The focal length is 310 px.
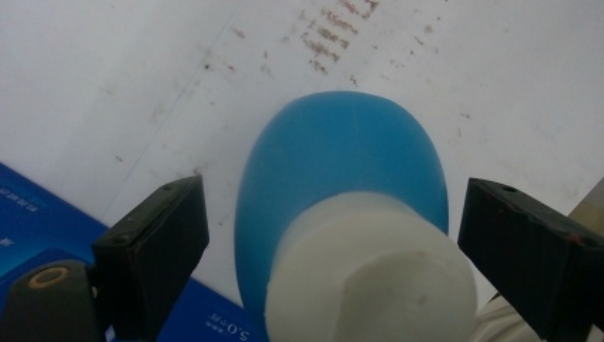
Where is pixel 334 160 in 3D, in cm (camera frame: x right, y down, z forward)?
(0.8, -0.3, 7.9)

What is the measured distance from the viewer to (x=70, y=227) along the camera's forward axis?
208 mm

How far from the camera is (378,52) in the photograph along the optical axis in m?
0.217

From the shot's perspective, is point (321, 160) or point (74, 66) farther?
point (74, 66)

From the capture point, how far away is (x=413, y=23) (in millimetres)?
214

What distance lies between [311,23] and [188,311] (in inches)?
8.40

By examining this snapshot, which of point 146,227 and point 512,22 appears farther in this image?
point 512,22

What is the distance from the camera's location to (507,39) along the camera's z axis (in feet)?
0.718

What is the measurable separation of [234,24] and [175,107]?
0.070 metres

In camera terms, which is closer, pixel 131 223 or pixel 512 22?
pixel 131 223

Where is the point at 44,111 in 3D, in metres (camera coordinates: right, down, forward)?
(-0.181, -0.042, 0.216)

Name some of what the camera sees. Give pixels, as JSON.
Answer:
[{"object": "white cap", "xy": [371, 274]}]

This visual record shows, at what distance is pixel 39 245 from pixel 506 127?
0.322 meters

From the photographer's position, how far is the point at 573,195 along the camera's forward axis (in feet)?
0.799

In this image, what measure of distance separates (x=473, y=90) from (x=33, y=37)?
308 millimetres

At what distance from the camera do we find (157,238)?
0.071 m

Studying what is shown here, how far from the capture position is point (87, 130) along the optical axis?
219mm

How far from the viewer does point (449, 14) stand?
214 mm
